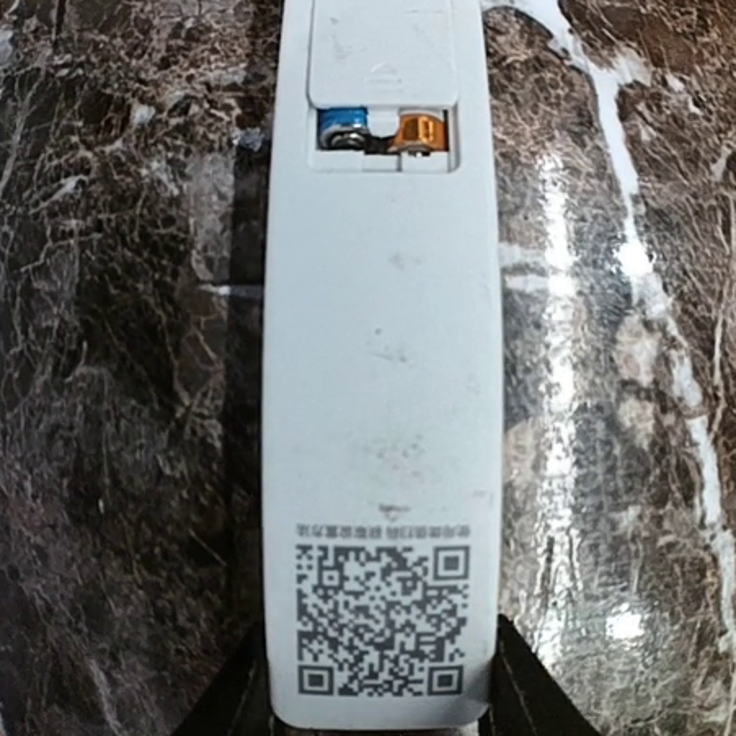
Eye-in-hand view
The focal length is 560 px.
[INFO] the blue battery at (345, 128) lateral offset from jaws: 0.6 cm left
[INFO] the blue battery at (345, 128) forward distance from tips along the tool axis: 2.7 cm
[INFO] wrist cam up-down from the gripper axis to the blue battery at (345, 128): 8.4 cm up
